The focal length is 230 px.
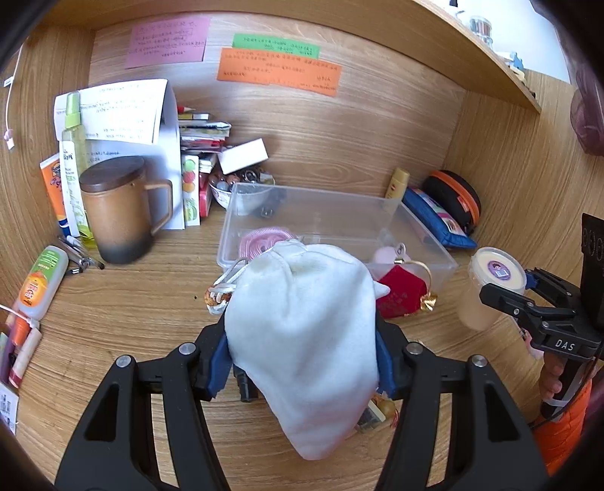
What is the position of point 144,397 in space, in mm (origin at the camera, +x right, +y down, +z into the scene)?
(-58, 56, 56)

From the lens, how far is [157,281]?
229 millimetres

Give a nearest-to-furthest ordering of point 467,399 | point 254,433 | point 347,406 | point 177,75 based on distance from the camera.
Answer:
1. point 467,399
2. point 347,406
3. point 254,433
4. point 177,75

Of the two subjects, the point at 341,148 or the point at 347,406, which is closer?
the point at 347,406

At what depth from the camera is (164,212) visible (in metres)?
0.27

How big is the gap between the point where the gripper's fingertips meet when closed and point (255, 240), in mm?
169

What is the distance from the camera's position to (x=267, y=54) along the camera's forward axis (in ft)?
0.93

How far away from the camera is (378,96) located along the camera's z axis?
1.201 ft

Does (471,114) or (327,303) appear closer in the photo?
(327,303)

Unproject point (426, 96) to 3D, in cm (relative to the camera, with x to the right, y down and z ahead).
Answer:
(26.7, -31.8, 37.4)

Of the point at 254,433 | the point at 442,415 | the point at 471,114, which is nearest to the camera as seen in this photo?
the point at 254,433

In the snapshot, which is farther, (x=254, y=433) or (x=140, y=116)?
(x=140, y=116)

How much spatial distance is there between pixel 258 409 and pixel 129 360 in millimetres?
129

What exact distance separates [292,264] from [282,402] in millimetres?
57

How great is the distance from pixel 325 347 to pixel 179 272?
0.23 m

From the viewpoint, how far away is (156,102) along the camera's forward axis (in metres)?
0.16

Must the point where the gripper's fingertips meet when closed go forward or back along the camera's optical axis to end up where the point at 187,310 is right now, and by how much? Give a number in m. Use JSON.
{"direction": "forward", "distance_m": 0.081}

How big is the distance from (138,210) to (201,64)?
26.0cm

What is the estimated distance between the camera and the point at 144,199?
0.23 m

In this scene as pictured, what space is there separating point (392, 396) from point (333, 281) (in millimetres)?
48

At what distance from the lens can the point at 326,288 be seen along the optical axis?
8.4 centimetres

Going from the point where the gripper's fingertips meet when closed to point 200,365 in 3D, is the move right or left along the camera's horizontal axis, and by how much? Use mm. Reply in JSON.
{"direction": "left", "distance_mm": 36}

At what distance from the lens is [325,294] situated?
0.08 metres

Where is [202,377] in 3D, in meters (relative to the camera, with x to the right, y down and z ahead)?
(-0.034, 0.045, 0.065)

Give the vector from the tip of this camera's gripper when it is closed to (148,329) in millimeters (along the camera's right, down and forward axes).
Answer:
(-150, 48, 49)

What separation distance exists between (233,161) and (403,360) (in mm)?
331

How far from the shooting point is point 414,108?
0.39 m
